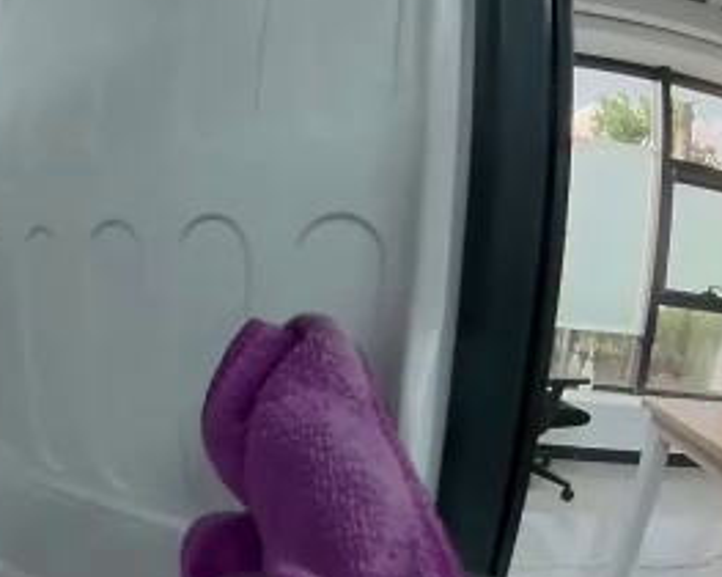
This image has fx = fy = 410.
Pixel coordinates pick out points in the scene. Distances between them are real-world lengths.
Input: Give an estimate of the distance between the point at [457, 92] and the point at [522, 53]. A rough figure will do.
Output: 28mm
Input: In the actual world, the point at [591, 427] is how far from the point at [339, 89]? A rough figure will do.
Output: 2842mm
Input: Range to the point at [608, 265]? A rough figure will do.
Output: 2557mm
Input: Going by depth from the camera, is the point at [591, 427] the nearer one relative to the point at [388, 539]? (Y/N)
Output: N
